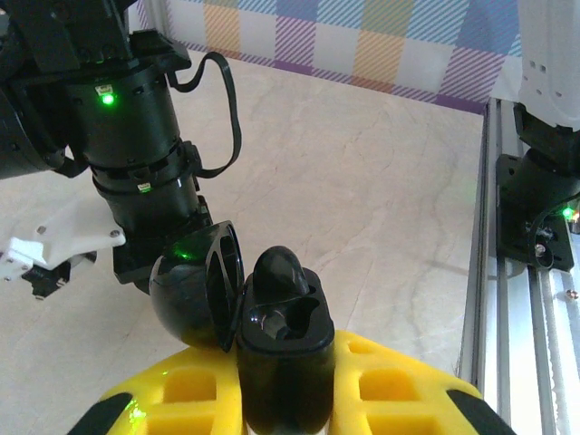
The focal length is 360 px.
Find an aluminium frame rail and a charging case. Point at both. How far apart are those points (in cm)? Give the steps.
Aluminium frame rail: at (494, 299), depth ≈ 33.1 cm
Charging case: at (285, 349), depth ≈ 6.4 cm
Offset in the image plane ≈ 20.3 cm
Depth offset = 33.1 − 6.4 = 26.7 cm
Total distance = √(offset in the image plane² + depth offset²) = √(20.3² + 26.7²) = 33.5 cm
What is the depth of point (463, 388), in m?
0.061
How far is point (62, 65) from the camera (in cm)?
15.0
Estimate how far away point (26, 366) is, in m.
0.268
